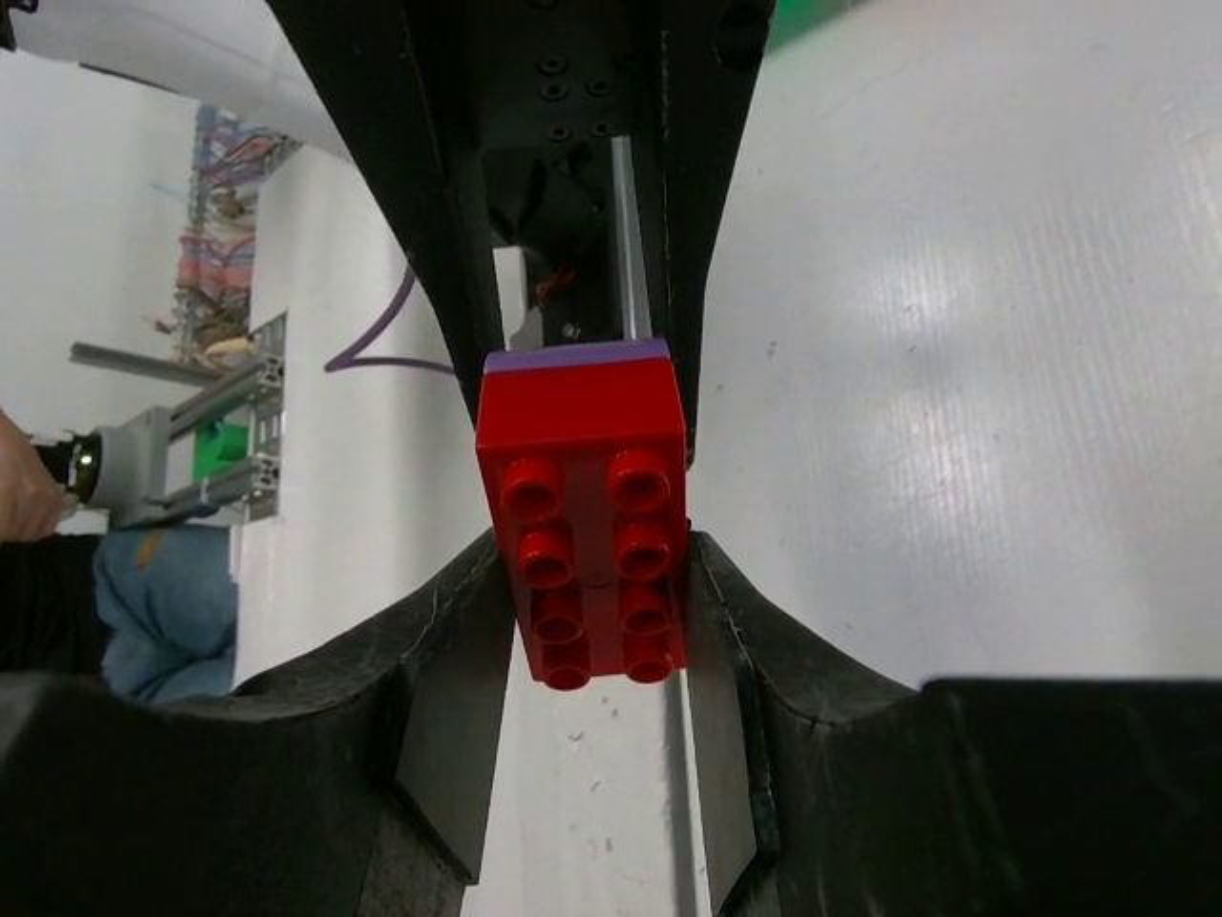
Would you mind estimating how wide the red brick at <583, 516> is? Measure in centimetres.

3.1

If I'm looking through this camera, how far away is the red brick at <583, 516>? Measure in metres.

0.122

